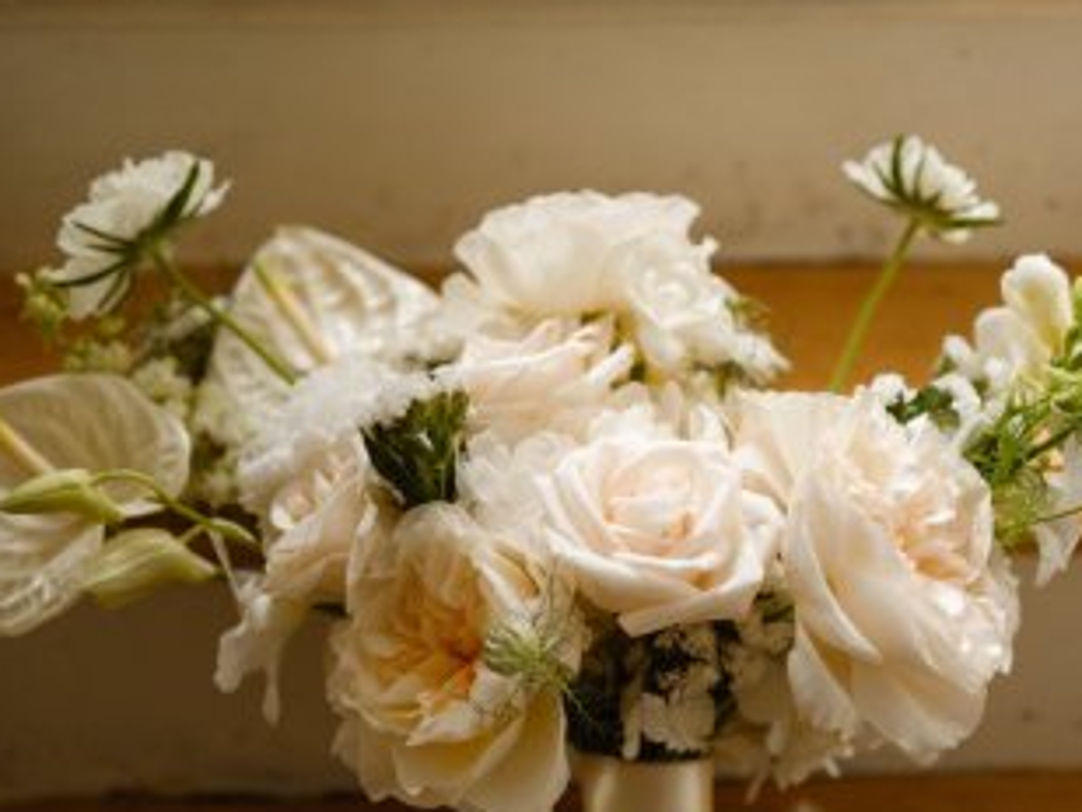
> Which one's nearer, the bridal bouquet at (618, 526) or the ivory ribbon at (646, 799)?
the bridal bouquet
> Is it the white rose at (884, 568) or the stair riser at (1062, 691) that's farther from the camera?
the stair riser
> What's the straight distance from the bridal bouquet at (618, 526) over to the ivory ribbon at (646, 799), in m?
around 0.154 metres
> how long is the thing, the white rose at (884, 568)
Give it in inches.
around 4.6 inches
